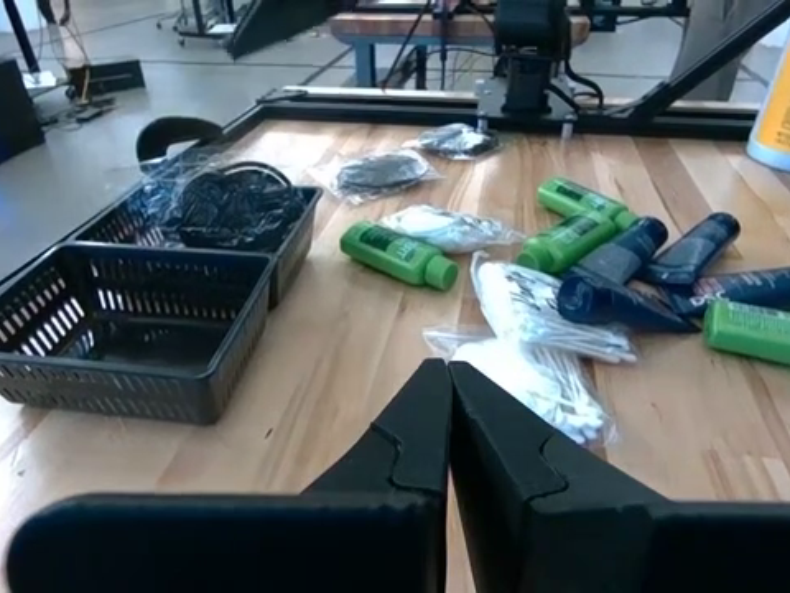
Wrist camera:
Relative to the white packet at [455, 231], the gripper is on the left.
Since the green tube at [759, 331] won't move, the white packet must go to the right in the image to meet it.
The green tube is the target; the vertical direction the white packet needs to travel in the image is down.
